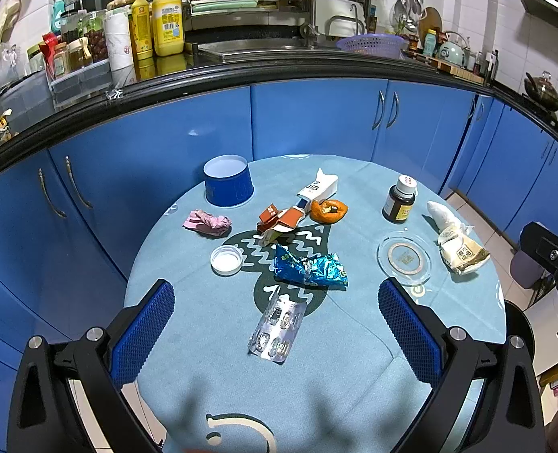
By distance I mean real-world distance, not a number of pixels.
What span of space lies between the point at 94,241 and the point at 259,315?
0.40 metres

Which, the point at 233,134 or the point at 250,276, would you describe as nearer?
the point at 250,276

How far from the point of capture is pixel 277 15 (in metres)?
0.70

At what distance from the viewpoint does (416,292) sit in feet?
0.91

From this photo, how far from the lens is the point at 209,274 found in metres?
0.29

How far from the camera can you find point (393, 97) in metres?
0.55

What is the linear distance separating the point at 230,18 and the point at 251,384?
1.01 metres

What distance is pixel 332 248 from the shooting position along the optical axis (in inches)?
12.93

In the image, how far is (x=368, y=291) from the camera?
282 mm

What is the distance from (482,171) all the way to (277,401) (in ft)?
5.51

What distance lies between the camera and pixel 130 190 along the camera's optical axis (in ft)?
1.29

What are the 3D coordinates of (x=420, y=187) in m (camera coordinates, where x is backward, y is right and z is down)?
(-0.438, 0.286, -0.075)

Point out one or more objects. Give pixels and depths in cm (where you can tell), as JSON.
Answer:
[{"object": "torn red-and-white carton", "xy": [282, 220], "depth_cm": 31.5}, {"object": "blue foil wrapper", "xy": [310, 271], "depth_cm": 27.5}, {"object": "white lid", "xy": [227, 260], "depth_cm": 30.7}, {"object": "glass dish", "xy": [404, 257]}, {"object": "round table", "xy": [349, 359], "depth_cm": 22.4}, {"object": "orange peel", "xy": [329, 211], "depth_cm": 36.4}]

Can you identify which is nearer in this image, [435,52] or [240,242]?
[240,242]

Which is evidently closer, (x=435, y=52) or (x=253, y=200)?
(x=253, y=200)

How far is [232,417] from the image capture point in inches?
7.06

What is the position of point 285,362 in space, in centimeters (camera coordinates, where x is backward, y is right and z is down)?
(-22.3, 0.7, 13.7)

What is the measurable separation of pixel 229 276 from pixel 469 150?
150.6cm
